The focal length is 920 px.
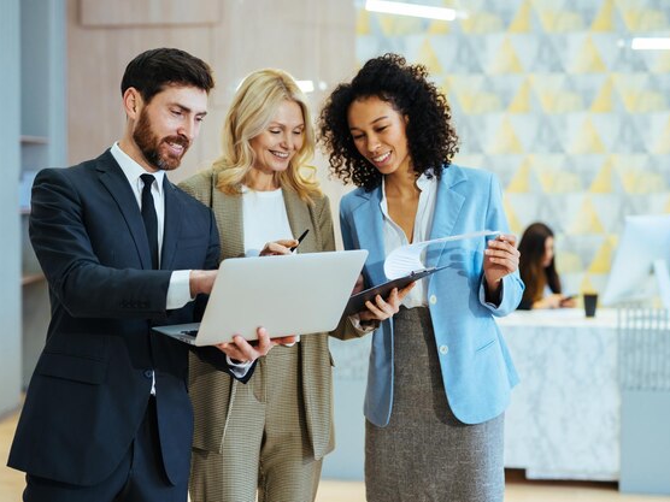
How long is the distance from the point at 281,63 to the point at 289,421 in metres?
3.31

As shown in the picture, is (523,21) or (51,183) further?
(523,21)

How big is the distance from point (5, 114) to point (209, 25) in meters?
1.30

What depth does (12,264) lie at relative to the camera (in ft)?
18.1

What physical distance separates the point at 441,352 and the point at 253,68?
3.45m

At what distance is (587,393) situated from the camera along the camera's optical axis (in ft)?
13.5

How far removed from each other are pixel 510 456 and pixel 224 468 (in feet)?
7.35

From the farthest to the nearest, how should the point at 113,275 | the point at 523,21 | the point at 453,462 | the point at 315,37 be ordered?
1. the point at 523,21
2. the point at 315,37
3. the point at 453,462
4. the point at 113,275

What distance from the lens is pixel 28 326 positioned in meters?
6.37

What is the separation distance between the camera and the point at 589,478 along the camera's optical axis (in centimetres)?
416

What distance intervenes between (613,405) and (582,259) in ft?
7.63

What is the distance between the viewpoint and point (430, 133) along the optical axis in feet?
7.58

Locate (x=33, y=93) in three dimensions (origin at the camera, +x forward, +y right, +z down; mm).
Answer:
(6053, -1991, -1041)

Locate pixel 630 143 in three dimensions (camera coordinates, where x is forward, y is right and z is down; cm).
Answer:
(620, 200, -72)

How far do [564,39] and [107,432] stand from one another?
518cm

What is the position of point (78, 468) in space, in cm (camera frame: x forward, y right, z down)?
(178, -50, 42)

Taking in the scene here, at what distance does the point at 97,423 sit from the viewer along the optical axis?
1789mm

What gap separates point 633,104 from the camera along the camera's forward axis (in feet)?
20.3

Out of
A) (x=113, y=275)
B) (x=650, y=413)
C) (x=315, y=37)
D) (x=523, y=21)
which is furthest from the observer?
(x=523, y=21)

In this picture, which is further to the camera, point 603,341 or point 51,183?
point 603,341

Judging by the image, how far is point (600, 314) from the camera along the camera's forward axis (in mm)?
4488

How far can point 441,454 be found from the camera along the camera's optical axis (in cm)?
226
